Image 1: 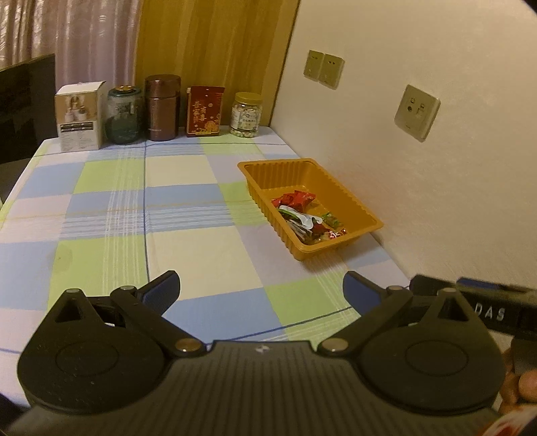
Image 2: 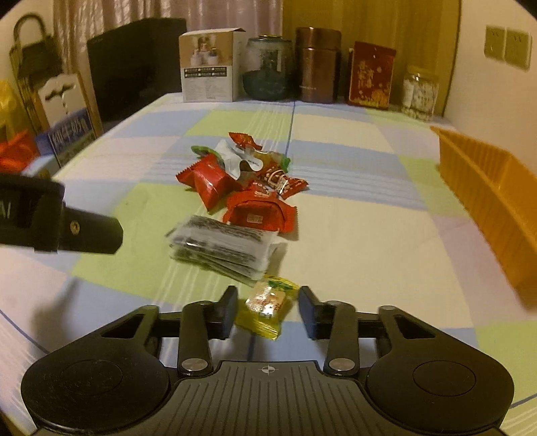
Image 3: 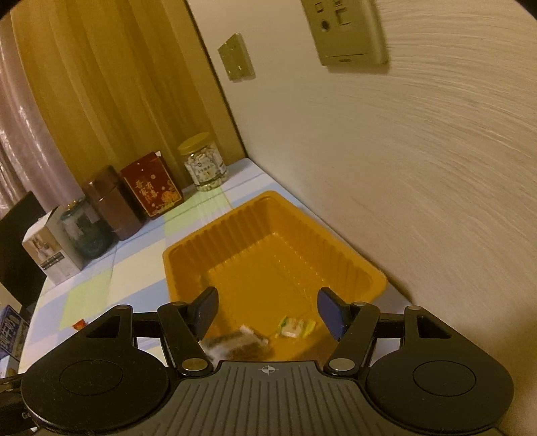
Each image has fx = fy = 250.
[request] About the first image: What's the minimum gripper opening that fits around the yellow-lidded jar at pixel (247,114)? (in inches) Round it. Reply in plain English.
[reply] Best guess: 4 inches.
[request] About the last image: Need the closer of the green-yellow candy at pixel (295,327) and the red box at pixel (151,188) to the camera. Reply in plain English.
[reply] The green-yellow candy is nearer.
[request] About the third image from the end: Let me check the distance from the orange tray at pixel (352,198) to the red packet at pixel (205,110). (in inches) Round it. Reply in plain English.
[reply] It's about 20 inches.
